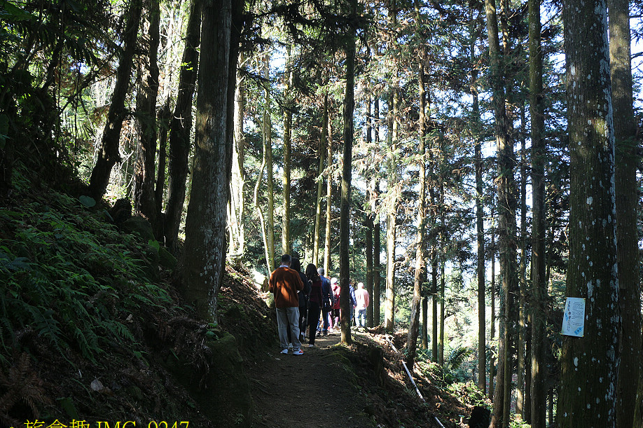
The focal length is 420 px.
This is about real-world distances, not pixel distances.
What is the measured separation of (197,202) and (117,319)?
8.86ft

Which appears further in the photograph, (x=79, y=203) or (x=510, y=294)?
(x=510, y=294)

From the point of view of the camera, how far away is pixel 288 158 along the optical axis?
18.8 m

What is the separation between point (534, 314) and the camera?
9.75 meters

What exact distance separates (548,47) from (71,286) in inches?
673

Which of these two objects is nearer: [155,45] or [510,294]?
[155,45]

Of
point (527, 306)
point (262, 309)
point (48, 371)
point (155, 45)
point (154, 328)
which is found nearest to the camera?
point (48, 371)

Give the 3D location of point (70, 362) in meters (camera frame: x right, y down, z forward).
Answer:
(-1.96, 1.16, 3.25)

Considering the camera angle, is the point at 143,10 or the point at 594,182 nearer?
the point at 594,182

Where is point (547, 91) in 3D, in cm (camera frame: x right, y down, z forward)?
(726, -395, 1382)

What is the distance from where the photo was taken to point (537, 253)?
10.0 metres

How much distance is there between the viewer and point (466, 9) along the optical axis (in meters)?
17.4

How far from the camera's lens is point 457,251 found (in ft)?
56.1

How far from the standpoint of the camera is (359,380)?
10.0m

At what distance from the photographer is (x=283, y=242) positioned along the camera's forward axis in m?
17.7

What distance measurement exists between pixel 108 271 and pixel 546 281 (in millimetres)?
13450

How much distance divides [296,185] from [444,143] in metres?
11.5

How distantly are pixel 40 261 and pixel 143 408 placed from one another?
64.7 inches

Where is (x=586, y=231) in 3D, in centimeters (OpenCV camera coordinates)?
(326, 21, 532)

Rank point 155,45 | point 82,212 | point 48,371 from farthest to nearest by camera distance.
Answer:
point 155,45 → point 82,212 → point 48,371

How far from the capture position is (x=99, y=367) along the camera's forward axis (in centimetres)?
363

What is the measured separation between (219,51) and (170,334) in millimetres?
4638

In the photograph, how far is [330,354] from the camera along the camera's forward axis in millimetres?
10267
